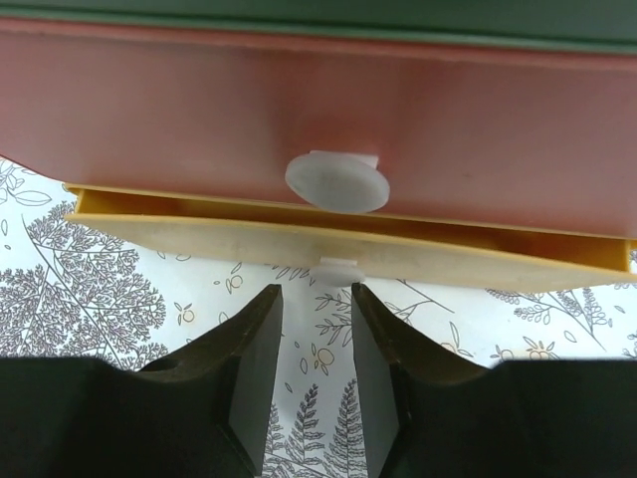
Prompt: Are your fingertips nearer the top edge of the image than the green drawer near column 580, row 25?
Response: no

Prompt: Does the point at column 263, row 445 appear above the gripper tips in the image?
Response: no

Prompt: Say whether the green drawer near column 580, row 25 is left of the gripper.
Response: no

